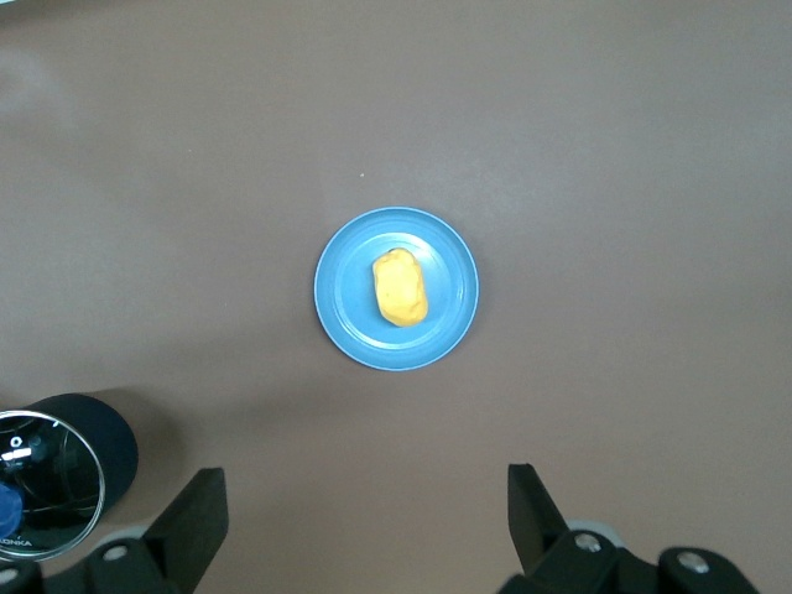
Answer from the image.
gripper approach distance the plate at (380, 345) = 0.427 m.
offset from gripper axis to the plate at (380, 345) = Left by 0.008 m, down by 0.048 m.
